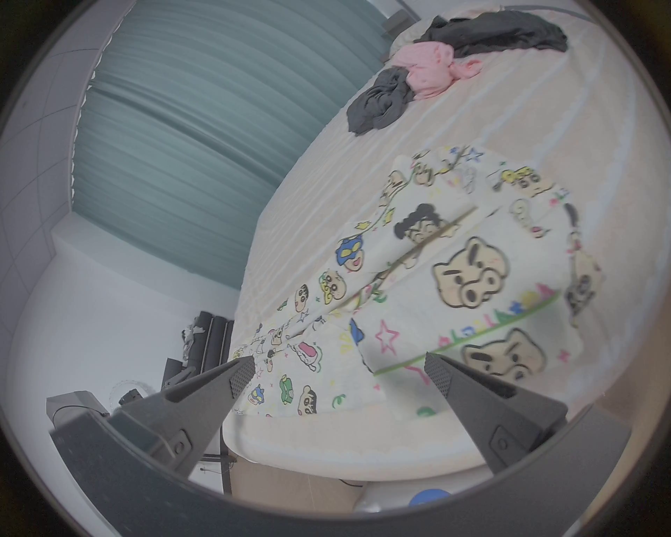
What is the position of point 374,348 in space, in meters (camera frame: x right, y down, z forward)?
(0.033, 0.065, 0.140)

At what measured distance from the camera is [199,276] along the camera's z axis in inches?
77.75

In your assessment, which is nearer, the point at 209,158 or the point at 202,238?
the point at 209,158

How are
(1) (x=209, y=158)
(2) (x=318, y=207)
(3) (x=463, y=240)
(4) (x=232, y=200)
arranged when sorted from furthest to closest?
(4) (x=232, y=200) > (1) (x=209, y=158) > (2) (x=318, y=207) > (3) (x=463, y=240)

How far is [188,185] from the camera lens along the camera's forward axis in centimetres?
130.0

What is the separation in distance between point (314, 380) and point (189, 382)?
0.182m

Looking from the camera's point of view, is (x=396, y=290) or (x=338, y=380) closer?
(x=396, y=290)

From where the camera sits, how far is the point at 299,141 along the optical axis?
1.292m

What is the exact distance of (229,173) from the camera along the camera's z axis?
4.420 feet

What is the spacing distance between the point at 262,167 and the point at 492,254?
5.638ft

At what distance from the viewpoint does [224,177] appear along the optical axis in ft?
4.464

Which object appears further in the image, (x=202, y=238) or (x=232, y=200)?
(x=202, y=238)

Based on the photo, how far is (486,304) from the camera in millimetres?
99

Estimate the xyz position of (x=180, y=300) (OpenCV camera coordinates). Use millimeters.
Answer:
(-1756, 350, 1650)

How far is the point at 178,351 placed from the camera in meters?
1.569

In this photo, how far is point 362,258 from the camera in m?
0.197

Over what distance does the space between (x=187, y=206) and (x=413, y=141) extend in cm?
202.5

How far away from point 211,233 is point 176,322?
1.204 meters

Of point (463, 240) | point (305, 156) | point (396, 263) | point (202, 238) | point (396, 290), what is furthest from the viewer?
point (202, 238)

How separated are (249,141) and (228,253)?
4.084ft

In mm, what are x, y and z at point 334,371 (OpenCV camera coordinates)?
(-1, 112, 183)

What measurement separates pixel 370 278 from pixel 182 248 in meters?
2.373

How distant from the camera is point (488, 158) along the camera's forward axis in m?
0.139
